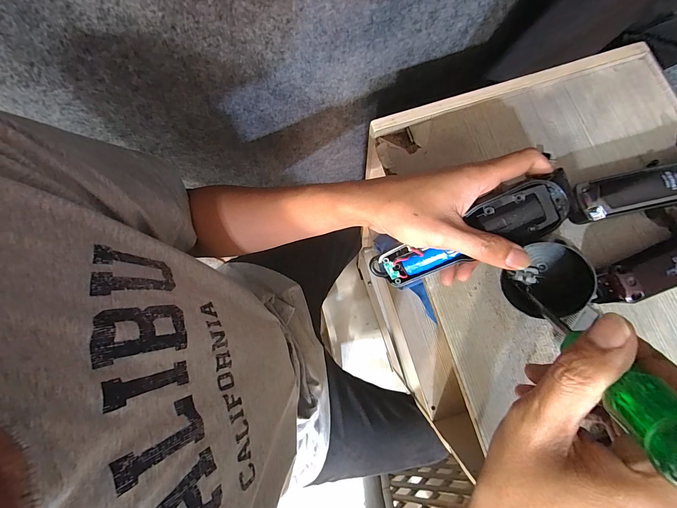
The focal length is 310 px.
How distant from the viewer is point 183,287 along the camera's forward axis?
0.992 feet

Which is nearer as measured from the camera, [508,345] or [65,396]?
[65,396]

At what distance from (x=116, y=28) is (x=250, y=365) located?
344 mm

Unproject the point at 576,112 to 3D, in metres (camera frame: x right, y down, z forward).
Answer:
(0.245, -0.145, 0.322)

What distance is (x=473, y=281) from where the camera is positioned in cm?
29.6

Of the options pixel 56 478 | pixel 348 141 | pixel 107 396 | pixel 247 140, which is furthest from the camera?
pixel 348 141

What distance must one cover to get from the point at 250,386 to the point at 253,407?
21 mm

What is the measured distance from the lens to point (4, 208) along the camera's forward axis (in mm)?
192

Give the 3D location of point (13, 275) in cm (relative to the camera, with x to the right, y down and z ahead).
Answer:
(-18.9, 1.3, 18.2)

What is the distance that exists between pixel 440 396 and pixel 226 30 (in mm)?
584

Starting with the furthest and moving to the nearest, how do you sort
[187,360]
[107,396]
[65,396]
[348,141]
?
[348,141] → [187,360] → [107,396] → [65,396]

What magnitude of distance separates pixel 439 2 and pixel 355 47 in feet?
0.333

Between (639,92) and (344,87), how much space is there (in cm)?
32.3

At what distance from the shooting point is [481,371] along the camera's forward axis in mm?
280

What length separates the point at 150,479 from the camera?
0.197 meters

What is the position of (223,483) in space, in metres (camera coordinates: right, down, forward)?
(-0.094, 0.187, 0.254)

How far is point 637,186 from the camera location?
0.889ft

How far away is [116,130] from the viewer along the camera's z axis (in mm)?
379

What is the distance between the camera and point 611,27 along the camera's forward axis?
27.0 centimetres

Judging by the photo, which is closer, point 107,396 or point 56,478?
point 56,478

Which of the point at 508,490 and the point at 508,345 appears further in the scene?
the point at 508,345

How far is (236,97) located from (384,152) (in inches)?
7.96

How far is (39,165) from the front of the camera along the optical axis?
21.6cm
